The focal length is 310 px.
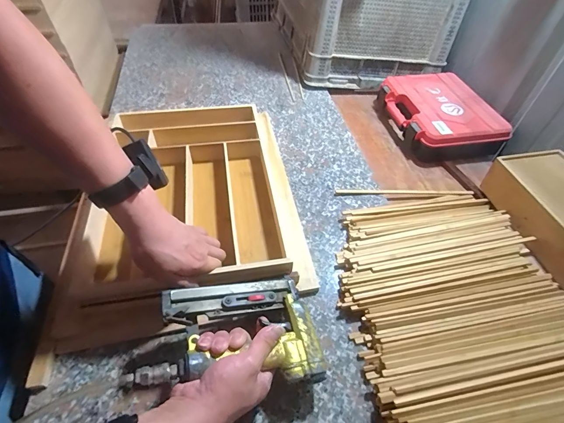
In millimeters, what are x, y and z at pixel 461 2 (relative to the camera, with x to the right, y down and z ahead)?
(476, -556, 831)

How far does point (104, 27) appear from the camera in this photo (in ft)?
3.673

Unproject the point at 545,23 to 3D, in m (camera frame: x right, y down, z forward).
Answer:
(0.568, -0.405, 0.675)

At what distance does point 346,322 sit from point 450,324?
0.151 meters

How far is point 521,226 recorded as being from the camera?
1.894 ft

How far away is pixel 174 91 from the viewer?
35.63 inches

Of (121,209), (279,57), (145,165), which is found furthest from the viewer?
(279,57)

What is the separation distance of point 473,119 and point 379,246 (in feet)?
1.480

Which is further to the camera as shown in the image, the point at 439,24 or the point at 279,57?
the point at 279,57

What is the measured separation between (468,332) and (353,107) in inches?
26.25

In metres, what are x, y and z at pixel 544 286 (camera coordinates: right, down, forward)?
(0.413, 0.119, 0.491)

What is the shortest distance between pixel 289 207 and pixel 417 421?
381 millimetres

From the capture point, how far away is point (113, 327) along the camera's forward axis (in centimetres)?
45.2

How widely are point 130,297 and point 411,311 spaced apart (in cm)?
41.2

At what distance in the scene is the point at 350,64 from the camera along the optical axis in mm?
909

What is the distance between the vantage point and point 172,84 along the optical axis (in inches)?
36.54

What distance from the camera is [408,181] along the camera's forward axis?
0.709m

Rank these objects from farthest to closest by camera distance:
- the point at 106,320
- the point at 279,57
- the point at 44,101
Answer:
1. the point at 279,57
2. the point at 106,320
3. the point at 44,101

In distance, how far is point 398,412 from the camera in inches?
14.90

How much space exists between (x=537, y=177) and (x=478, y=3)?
0.540 meters

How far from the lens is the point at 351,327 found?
472 mm

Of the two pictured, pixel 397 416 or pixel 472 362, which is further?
pixel 472 362
